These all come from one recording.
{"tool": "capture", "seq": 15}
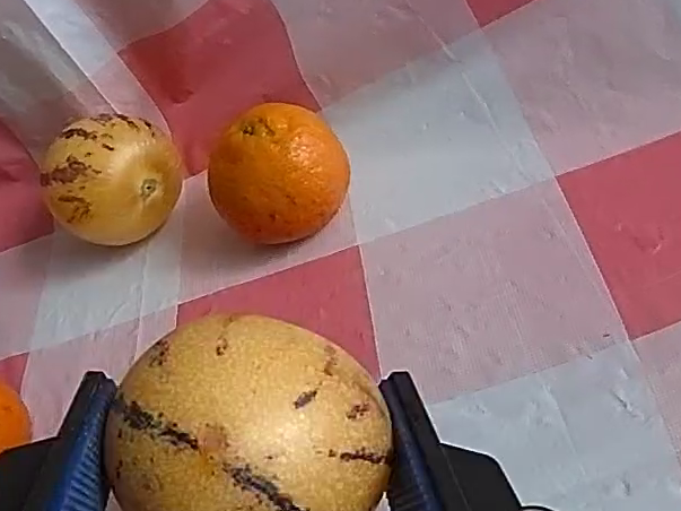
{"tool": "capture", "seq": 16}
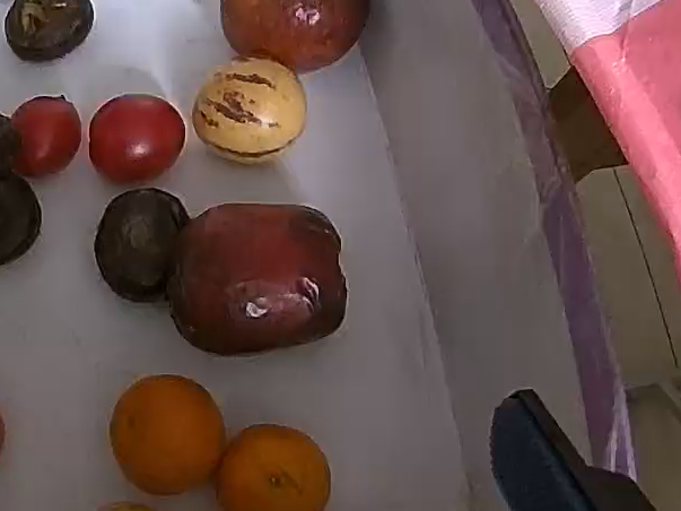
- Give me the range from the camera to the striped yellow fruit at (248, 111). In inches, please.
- 10.3 inches.
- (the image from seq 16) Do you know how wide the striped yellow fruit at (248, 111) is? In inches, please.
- 1.7 inches.
